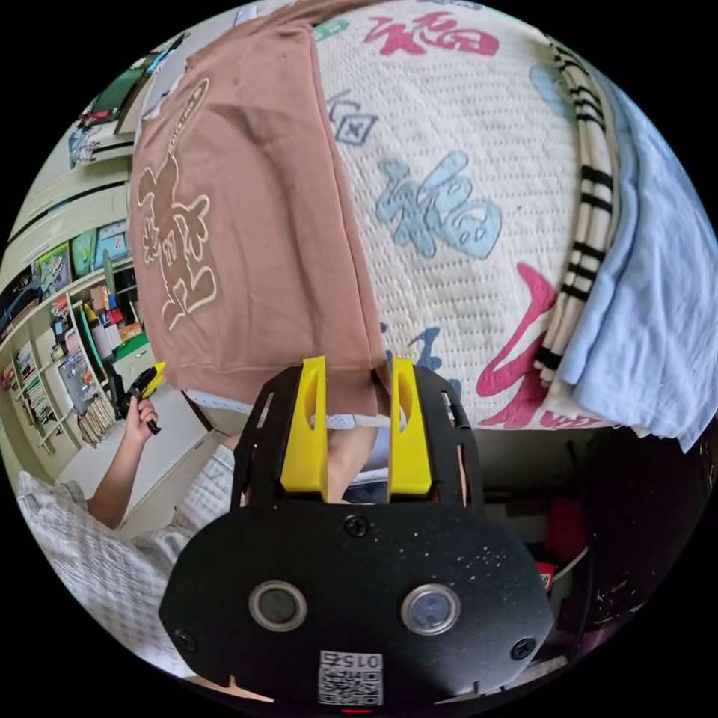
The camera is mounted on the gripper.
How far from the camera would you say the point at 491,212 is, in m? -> 0.124 m from the camera.
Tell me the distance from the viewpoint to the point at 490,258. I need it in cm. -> The depth is 14.2 cm.
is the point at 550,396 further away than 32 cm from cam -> no
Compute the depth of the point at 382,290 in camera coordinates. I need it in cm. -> It's roughly 20.0 cm from the lens.
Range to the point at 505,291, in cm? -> Roughly 15.1 cm.
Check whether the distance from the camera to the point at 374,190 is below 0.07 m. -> no
